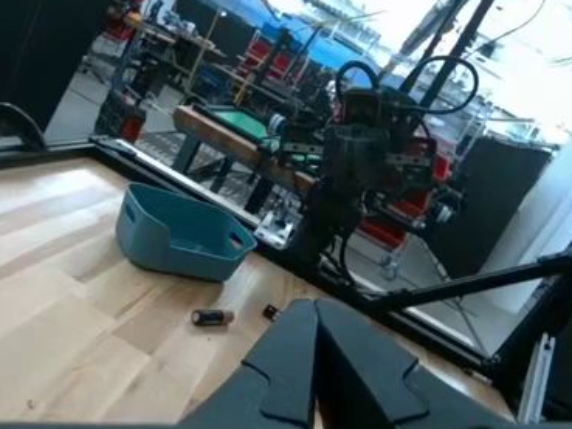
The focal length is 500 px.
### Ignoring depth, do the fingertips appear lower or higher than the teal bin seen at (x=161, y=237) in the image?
Lower.

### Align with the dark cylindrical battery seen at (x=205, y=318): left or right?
left

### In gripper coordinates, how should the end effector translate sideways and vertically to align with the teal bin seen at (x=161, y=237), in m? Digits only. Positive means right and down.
(-0.127, 0.125)

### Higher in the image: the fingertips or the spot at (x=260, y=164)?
The spot at (x=260, y=164).

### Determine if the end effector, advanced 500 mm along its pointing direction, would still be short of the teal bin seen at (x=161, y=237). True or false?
False.

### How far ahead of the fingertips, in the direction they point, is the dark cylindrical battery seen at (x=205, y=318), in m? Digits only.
0.347

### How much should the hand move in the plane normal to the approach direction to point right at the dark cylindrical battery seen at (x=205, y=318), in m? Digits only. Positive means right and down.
(-0.079, 0.192)

